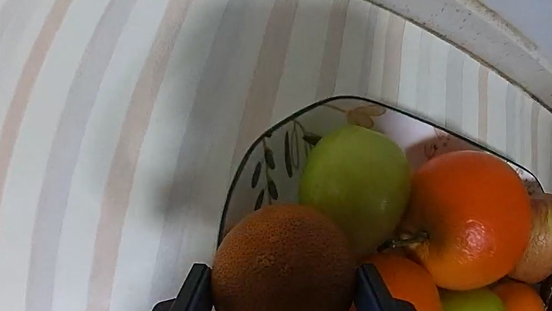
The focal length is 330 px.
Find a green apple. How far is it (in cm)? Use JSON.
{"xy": [352, 183], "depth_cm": 12.8}
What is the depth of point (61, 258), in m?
0.14
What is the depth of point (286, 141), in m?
0.15
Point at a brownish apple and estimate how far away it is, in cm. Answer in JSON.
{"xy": [547, 237], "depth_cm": 15.7}
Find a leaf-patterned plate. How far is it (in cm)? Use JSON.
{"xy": [263, 162], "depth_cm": 15.2}
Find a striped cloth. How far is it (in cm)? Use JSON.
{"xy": [35, 140], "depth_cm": 14.3}
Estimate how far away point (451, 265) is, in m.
0.13
